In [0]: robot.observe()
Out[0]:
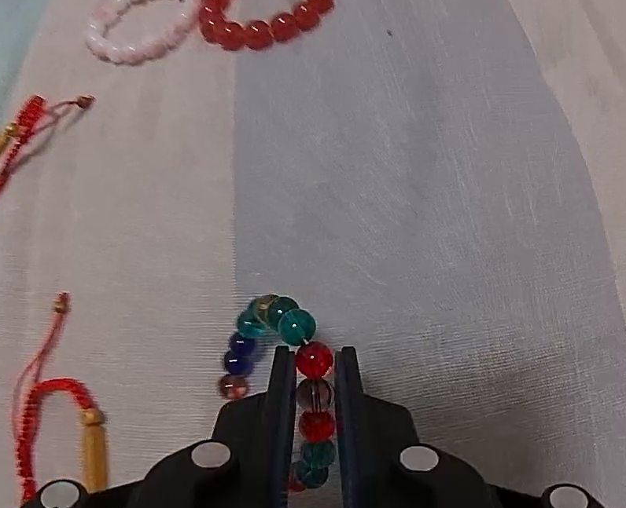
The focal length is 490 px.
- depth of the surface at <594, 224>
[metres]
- ~0.167 m
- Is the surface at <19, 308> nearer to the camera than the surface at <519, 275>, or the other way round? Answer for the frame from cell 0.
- the surface at <519, 275>
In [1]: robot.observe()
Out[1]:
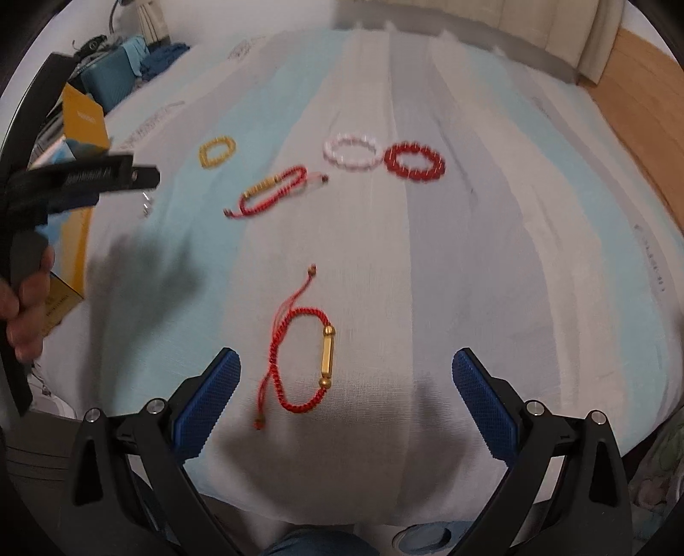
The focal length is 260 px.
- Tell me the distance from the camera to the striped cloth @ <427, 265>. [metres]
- ~0.215 m
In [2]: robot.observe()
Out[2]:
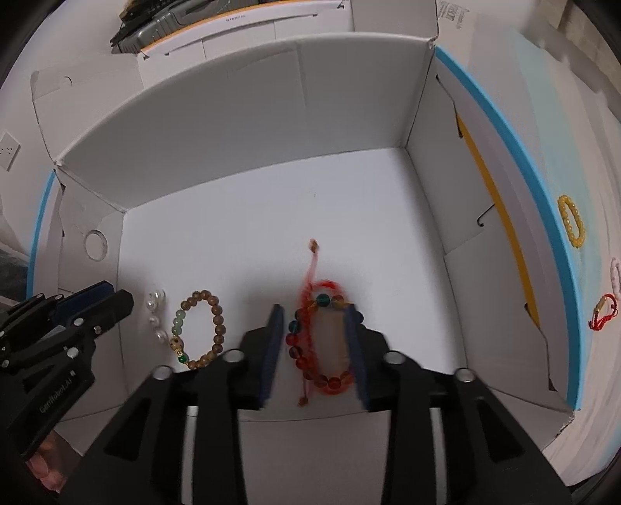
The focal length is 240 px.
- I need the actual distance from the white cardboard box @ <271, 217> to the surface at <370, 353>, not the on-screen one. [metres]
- ~0.146 m
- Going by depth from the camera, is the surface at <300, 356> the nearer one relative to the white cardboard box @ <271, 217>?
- yes
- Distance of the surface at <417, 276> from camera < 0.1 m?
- no
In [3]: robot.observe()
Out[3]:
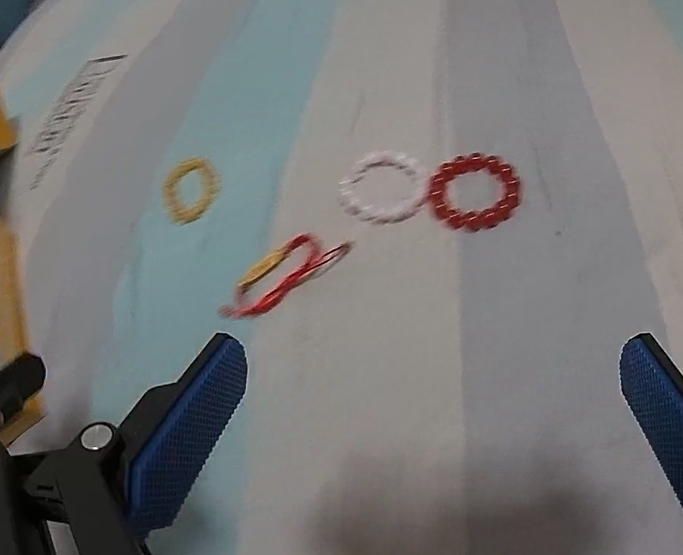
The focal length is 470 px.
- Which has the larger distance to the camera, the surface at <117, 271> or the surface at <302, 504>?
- the surface at <117, 271>
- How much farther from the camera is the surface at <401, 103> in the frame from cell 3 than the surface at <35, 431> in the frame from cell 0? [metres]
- 0.246 m
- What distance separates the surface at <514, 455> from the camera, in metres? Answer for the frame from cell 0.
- ~0.146 m
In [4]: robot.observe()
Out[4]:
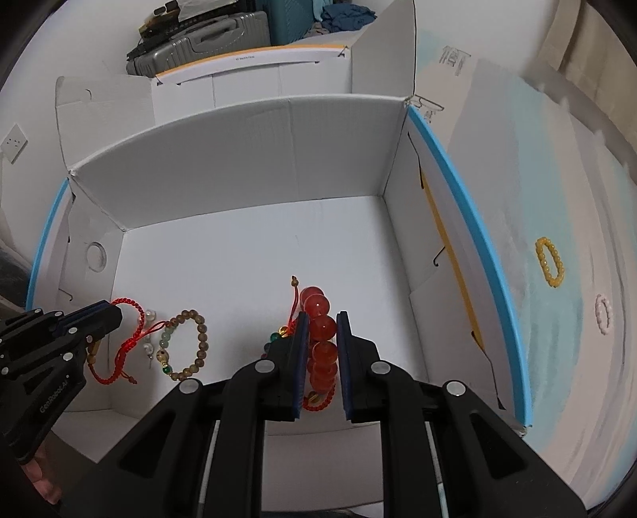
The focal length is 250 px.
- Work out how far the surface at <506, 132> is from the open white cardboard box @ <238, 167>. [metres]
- ~0.543 m
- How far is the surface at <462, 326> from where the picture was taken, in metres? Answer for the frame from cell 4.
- ~0.131 m
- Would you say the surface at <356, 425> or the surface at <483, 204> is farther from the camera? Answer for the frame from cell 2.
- the surface at <356, 425>
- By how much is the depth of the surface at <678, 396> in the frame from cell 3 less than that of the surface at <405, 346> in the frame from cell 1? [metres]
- 0.108 m
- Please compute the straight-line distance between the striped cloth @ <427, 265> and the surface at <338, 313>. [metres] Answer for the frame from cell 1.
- ~0.085 m
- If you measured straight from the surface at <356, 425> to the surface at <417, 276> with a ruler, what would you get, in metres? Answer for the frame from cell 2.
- ~0.128 m
